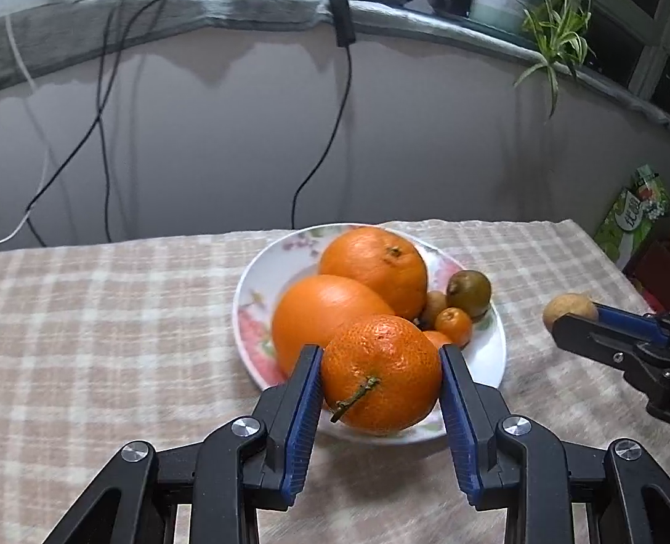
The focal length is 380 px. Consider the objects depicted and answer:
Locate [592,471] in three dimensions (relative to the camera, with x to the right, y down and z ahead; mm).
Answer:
(55, 45, 60)

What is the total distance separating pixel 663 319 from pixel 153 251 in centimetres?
36.4

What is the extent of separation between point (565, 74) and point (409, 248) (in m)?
0.458

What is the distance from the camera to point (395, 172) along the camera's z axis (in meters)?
0.512

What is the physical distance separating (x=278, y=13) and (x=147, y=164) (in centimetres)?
23.0

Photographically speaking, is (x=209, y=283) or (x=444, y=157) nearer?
(x=209, y=283)

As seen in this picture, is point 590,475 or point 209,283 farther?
point 209,283

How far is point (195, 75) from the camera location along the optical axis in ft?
1.156

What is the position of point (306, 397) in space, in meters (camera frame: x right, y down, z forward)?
(-0.008, 0.033, 0.097)

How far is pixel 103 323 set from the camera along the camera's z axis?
0.231 m

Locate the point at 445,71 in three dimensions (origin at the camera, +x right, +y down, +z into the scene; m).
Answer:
(0.134, -0.254, 0.417)

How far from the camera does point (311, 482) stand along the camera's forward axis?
0.184m

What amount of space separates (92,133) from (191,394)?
1.110ft

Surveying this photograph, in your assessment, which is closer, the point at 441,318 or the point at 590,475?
the point at 590,475

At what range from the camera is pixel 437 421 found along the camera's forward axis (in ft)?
0.620

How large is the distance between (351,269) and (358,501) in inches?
5.32

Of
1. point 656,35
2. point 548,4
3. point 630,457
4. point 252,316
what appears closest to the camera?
point 630,457

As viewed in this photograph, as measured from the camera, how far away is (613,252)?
2.313 feet

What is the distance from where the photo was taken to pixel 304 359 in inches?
4.43

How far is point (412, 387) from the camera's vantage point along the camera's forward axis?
100 mm

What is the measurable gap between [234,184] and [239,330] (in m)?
0.298

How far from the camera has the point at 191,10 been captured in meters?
0.291

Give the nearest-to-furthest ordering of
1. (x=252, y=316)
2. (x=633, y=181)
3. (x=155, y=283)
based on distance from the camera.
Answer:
(x=252, y=316) < (x=155, y=283) < (x=633, y=181)
